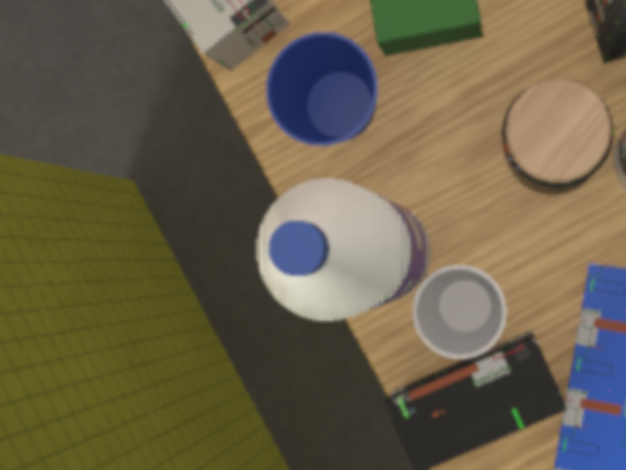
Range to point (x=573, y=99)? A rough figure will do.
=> About 65 cm.
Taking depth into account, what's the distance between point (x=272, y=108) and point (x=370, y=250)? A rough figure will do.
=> About 24 cm.
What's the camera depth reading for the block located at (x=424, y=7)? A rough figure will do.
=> About 73 cm.
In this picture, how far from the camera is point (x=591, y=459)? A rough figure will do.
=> About 73 cm.
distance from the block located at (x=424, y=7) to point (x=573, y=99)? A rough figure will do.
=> About 15 cm.
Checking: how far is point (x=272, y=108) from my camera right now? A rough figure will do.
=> About 73 cm.
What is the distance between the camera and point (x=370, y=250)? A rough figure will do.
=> About 53 cm.
